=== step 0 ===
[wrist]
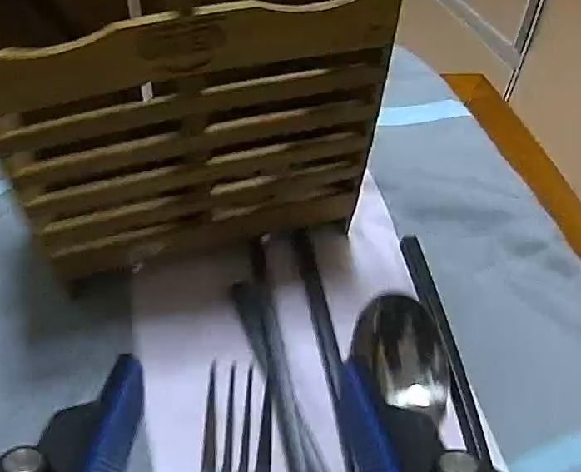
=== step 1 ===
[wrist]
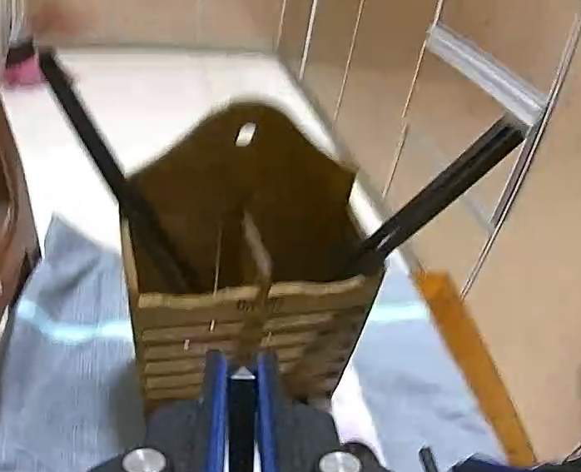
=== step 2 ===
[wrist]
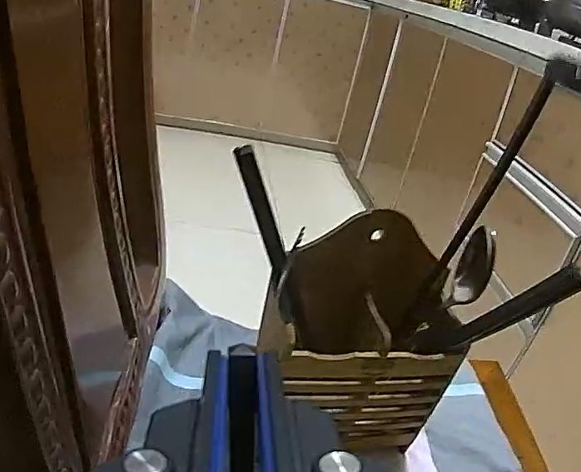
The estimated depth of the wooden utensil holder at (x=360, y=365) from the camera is 0.335 m.
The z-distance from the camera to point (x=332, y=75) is 2.203 m.
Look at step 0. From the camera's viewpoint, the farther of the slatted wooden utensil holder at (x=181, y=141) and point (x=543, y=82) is point (x=543, y=82).
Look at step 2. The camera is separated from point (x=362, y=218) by 0.352 m.
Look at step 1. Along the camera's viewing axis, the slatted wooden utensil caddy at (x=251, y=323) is 0.262 m out.
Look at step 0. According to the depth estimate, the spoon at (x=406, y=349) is 0.186 m from the camera.
